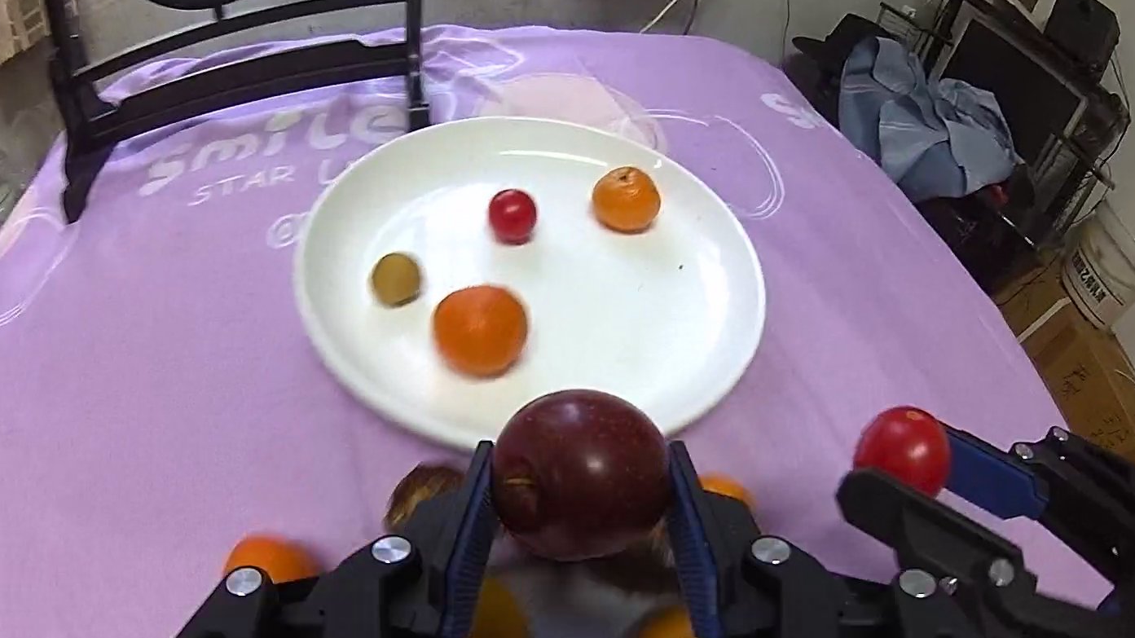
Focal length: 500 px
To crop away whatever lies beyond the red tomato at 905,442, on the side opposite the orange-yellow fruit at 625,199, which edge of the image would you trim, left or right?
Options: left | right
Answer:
right
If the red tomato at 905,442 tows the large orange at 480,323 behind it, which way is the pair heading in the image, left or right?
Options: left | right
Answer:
right
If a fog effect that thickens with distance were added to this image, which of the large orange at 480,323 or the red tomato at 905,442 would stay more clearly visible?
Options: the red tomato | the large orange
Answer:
the red tomato
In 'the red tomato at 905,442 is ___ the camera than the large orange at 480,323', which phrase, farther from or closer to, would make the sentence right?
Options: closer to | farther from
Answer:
closer to
